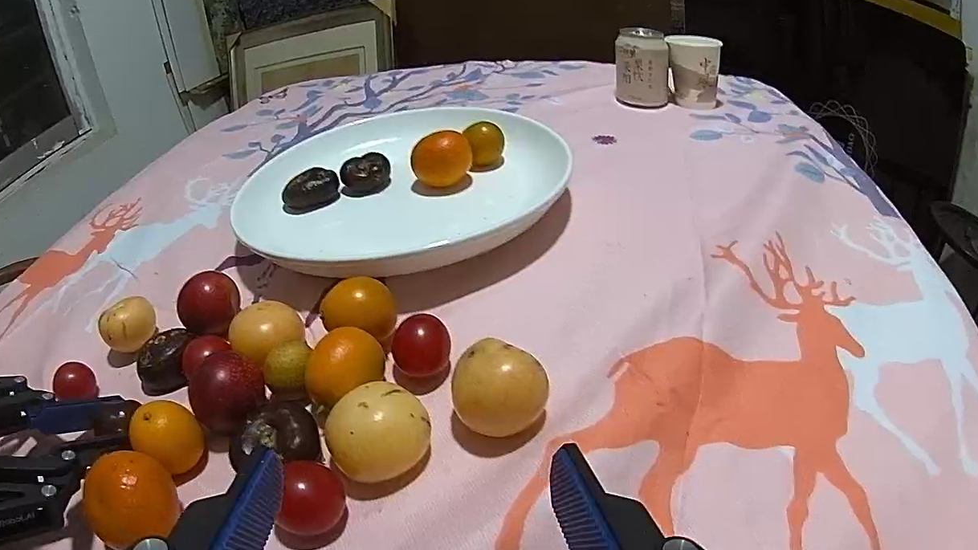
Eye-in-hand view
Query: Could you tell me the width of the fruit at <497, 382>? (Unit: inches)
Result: Width-wise, the fruit at <497, 382> comes in at 1.5 in.
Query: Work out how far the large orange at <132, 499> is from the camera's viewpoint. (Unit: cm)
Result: Measured from the camera, the large orange at <132, 499> is 16.2 cm away.
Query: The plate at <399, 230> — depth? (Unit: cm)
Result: Seen from the camera, the plate at <399, 230> lies at a depth of 33.6 cm.
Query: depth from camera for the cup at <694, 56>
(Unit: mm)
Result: The distance from the camera to the cup at <694, 56> is 437 mm.
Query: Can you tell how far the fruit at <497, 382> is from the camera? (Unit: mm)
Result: The fruit at <497, 382> lies at roughly 192 mm from the camera.
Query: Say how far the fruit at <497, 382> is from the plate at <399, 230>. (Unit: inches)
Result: The 3D distance between the fruit at <497, 382> and the plate at <399, 230> comes to 6.9 in.
